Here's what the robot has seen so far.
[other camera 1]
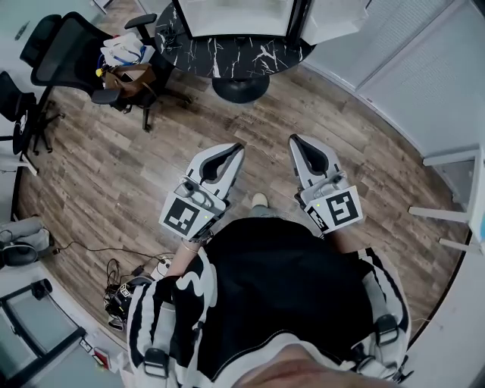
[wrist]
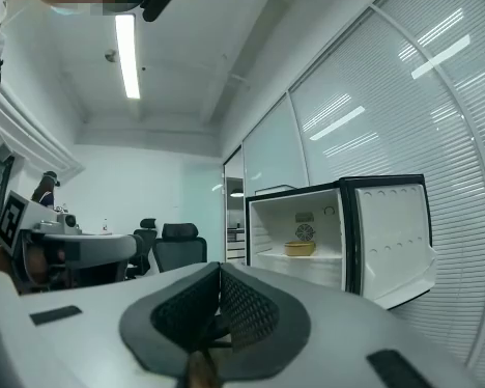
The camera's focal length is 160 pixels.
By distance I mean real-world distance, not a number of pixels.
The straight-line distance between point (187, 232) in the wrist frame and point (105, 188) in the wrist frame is 2.08 m.
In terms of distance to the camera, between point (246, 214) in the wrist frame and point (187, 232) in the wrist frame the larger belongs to point (187, 232) in the wrist frame.
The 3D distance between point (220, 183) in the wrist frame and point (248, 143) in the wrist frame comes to 1.16 m.
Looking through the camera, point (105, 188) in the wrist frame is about 2.14 m away.
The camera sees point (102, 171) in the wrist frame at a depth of 2.17 m.
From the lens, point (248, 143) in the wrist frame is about 2.22 m away.
